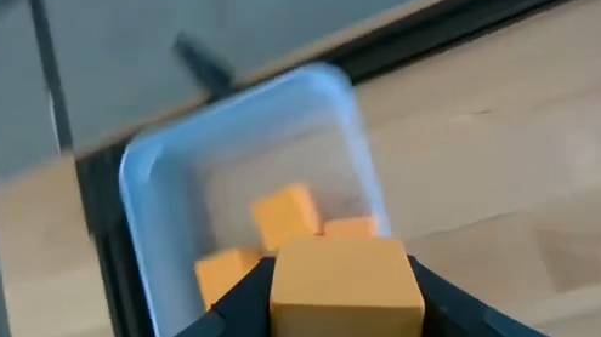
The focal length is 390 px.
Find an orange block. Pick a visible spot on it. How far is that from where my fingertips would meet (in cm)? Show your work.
Where the fingertips would meet: at (333, 280), depth ≈ 11.0 cm
Orange block: at (342, 323), depth ≈ 7.3 cm
Forward = object depth − fingertip depth = 7.3 − 11.0 = -3.7 cm
Right of the fingertips ≈ -0.2 cm
Down from the fingertips ≈ 0.2 cm
Distance = √(forward² + right² + down²) = √((-3.7)² + (-0.2)² + 0.2²) = 3.7 cm
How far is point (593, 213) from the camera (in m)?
0.201
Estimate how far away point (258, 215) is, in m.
0.233
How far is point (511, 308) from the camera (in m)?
0.207
